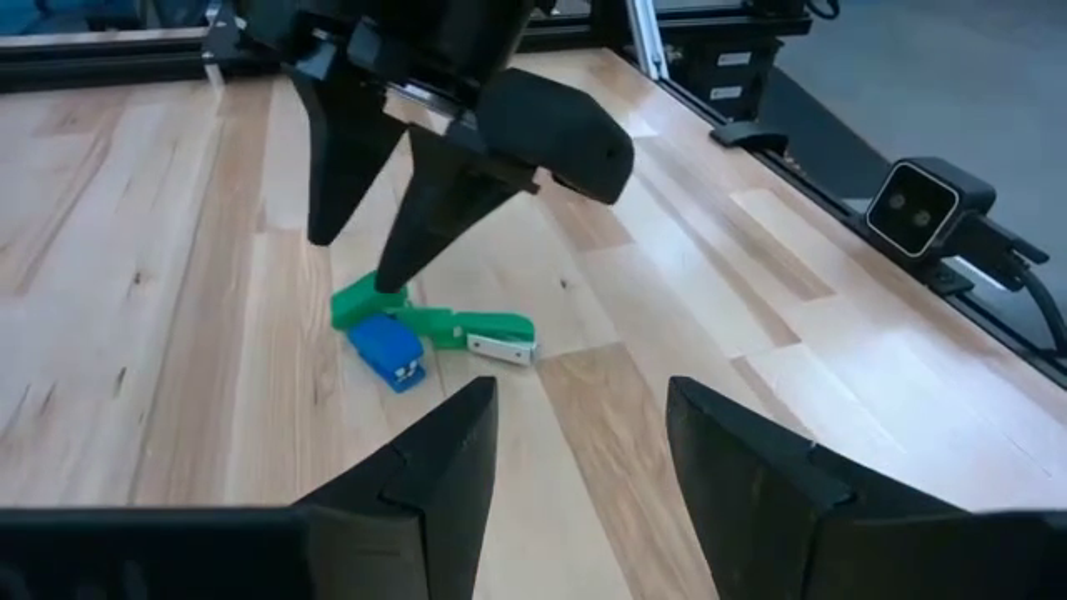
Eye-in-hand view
Prompt: Width across the blue remover at <387, 349>, please.
Response: 2.2 centimeters

Prompt: Give me a length estimate for the blue remover at <387, 349>.
Response: 3.8 centimeters

Prompt: How far back from the lens is the green stapler at <424, 320>?
Response: 25.1 centimeters

Prompt: Give an estimate of the distance between the green stapler at <424, 320> and the blue remover at <387, 349>.
Response: 2.7 centimeters

